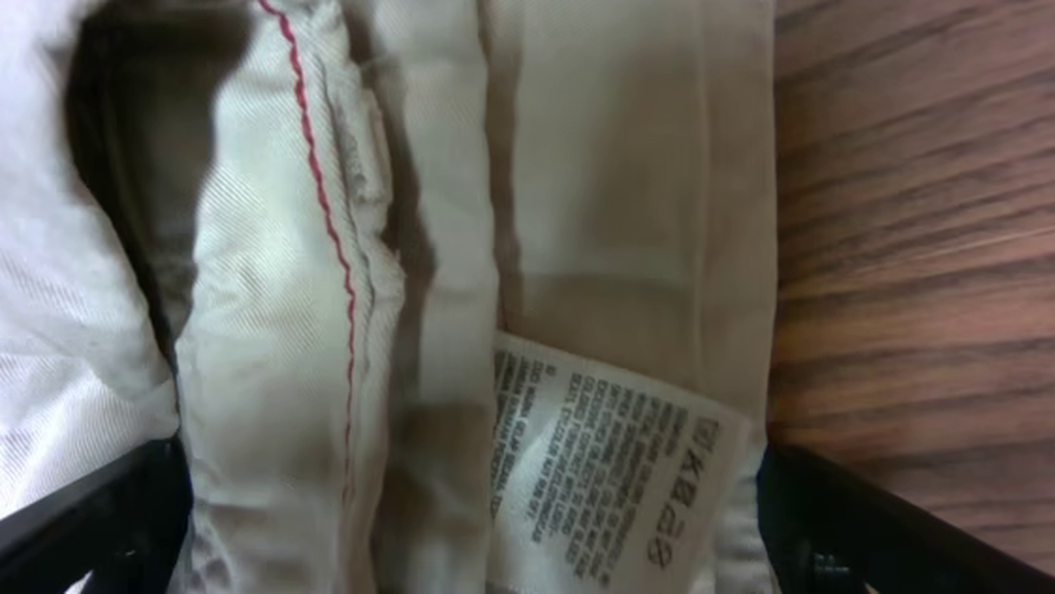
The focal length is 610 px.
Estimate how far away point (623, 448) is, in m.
0.09
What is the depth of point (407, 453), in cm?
9.0
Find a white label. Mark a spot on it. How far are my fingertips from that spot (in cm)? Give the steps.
Where the fingertips would meet: at (470, 477), depth ~ 9.5 cm
White label: at (617, 446), depth ~ 8.5 cm
Forward = object depth - fingertip depth = 8.5 - 9.5 = -1.0 cm
Right of the fingertips ~ 2.1 cm
Down from the fingertips ~ -0.8 cm
Straight-line distance = sqrt(forward**2 + right**2 + down**2) = sqrt((-1.0)**2 + 2.1**2 + (-0.8)**2) = 2.5 cm
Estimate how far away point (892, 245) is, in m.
0.09
